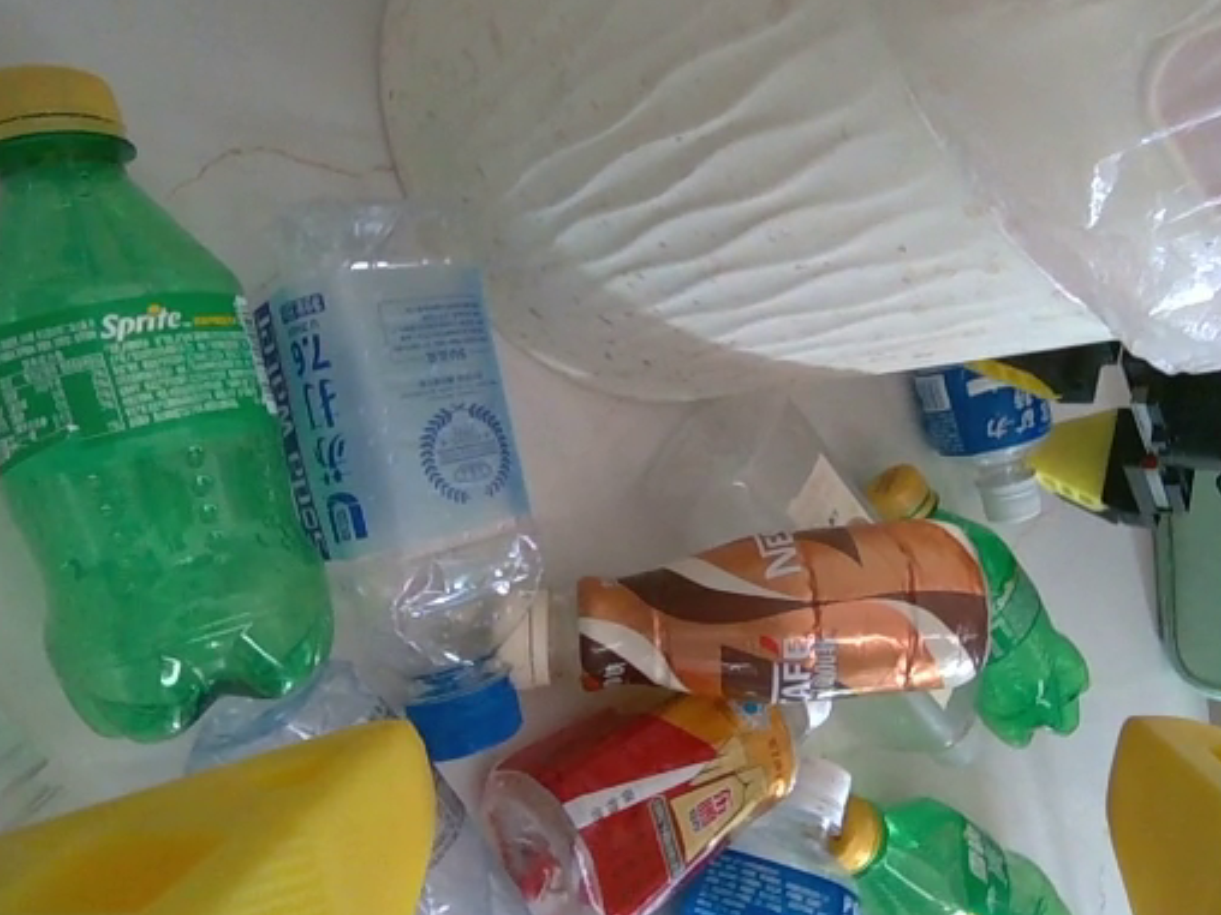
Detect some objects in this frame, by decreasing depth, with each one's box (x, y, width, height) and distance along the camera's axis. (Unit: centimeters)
1. green Sprite bottle: [868, 464, 221, 283]; 45.7 cm
2. clear plastic bag: [255, 202, 288, 559]; 25.4 cm

